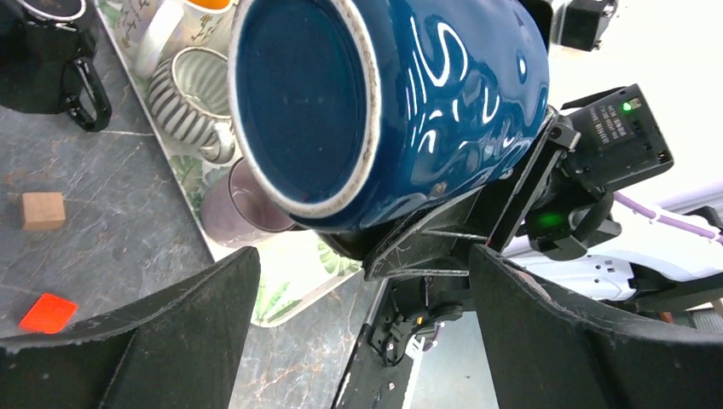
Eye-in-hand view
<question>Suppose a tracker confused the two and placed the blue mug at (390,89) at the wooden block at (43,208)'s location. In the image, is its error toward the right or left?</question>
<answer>left</answer>
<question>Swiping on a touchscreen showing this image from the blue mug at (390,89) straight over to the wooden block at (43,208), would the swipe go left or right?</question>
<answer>left</answer>
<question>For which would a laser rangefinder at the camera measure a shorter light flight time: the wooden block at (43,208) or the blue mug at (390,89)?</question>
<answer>the blue mug</answer>
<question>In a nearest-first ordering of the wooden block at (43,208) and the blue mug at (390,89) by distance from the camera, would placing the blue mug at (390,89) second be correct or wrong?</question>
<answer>wrong</answer>
